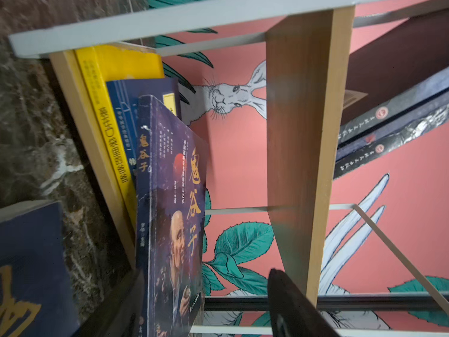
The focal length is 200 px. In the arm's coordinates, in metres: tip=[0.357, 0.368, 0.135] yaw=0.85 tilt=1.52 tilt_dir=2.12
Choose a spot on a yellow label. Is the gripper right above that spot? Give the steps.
Yellow label: at (171, 97)
Where the gripper would land: (24, 287)
Offset right in the picture ≈ 0.005 m
Offset up in the picture ≈ 0.190 m
Picture right, in the arm's axes = (cos(yaw), sin(yaw)) = (cos(0.85), sin(0.85)) = (0.660, 0.751)
Picture up, in the arm's axes = (-sin(yaw), cos(yaw)) = (-0.751, 0.660)
Move = offset right × picture right + offset up × picture up = 0.005 × (0.660, 0.751) + 0.190 × (-0.751, 0.660) = (-0.139, 0.129) m
Target = tip + move = (0.357, 0.368) + (-0.139, 0.129) = (0.218, 0.497) m
Distance to move = √((-0.139)² + 0.129²) = 0.190 m
Lined up (within 0.02 m)? 0.190 ≥ 0.02, so no
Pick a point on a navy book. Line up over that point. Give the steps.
Navy book: at (173, 151)
Where the gripper would land: (24, 287)
Offset right in the picture ≈ 0.026 m
Offset up in the picture ≈ 0.120 m
Picture right, in the arm's axes = (cos(yaw), sin(yaw)) = (cos(0.85), sin(0.85)) = (0.660, 0.751)
Picture up, in the arm's axes = (-sin(yaw), cos(yaw)) = (-0.751, 0.660)
Move = offset right × picture right + offset up × picture up = 0.026 × (0.660, 0.751) + 0.120 × (-0.751, 0.660) = (-0.073, 0.099) m
Target = tip + move = (0.357, 0.368) + (-0.073, 0.099) = (0.284, 0.467) m
Distance to move = √((-0.073)² + 0.099²) = 0.123 m
Lined up before moving (within 0.02 m)? 0.123 ≥ 0.02, so no
